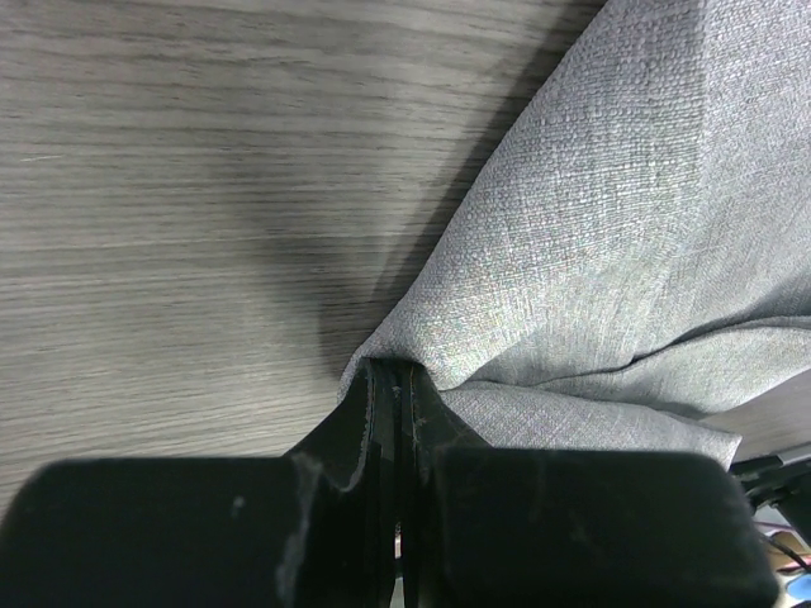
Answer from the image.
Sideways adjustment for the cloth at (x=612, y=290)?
Around 2.7 in right.
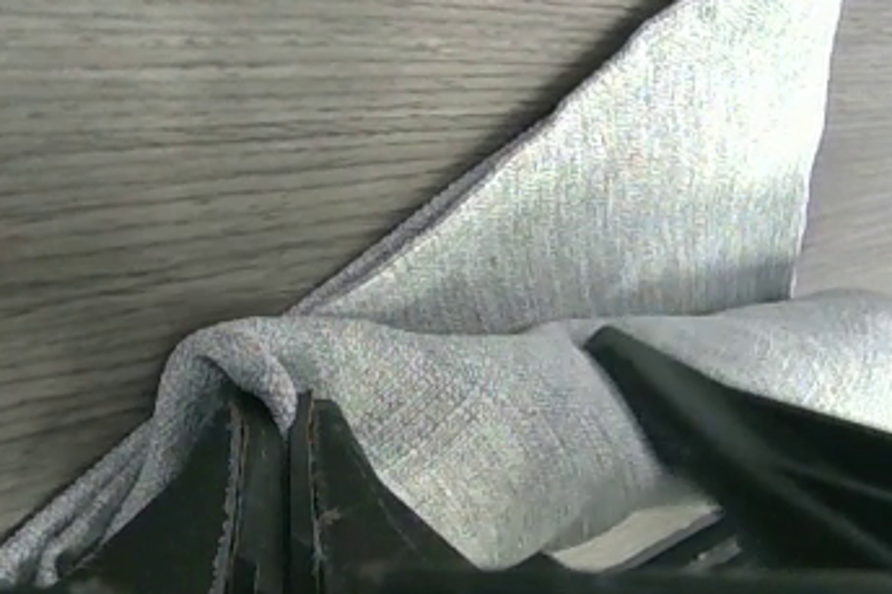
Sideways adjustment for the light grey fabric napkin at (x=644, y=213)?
Around 2.8 in right.
